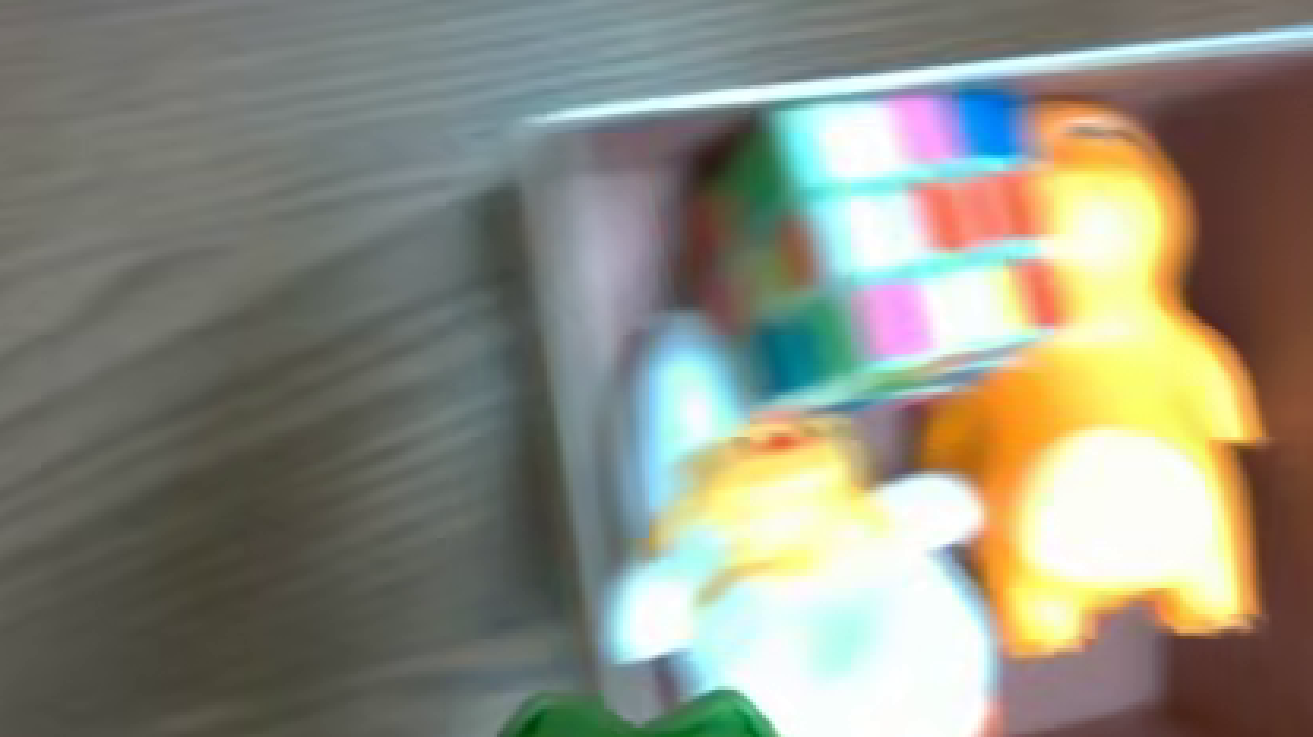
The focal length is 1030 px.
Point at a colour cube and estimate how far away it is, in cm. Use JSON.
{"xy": [871, 273], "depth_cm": 21.4}
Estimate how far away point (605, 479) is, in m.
0.281
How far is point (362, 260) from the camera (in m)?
0.269
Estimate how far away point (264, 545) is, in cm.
27.6
